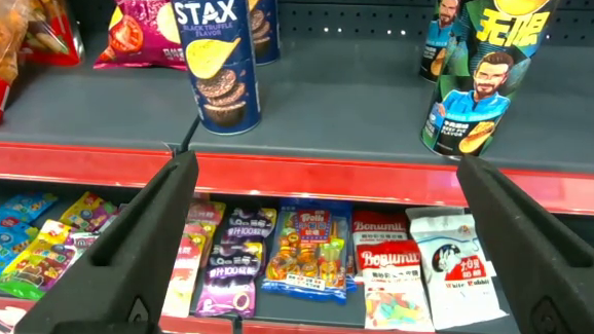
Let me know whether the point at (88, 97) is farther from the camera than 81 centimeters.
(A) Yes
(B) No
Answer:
B
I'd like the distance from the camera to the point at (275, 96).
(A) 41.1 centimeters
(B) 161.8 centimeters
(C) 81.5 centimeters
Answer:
A
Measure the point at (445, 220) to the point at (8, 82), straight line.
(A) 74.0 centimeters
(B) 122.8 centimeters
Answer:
A
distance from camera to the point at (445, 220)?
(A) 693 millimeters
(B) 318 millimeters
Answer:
A
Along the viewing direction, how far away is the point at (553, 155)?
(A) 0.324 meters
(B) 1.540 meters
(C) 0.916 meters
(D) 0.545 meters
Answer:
A
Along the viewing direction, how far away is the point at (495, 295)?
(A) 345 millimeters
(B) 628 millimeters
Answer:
B
